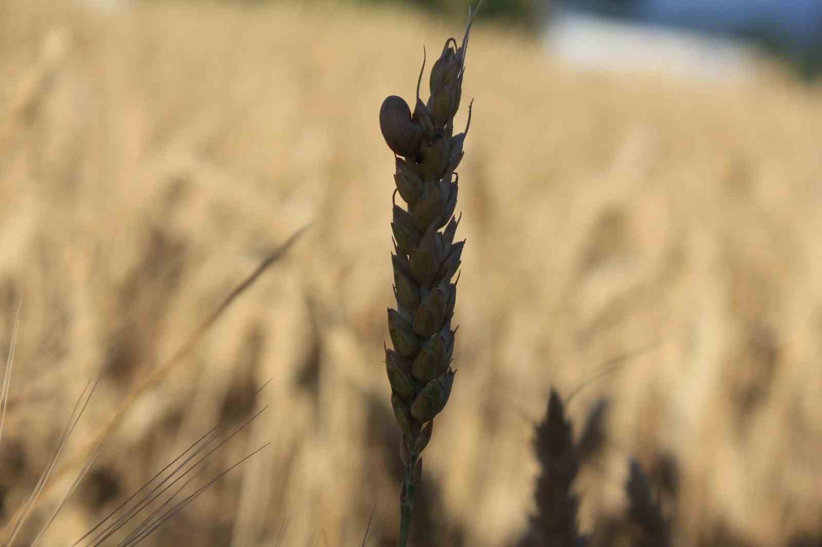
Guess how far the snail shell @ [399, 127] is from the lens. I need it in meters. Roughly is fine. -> 0.22 m.
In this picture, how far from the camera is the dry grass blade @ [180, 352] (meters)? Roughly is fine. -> 0.31 m.
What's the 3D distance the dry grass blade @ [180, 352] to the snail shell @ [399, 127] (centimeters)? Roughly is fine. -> 12 cm.
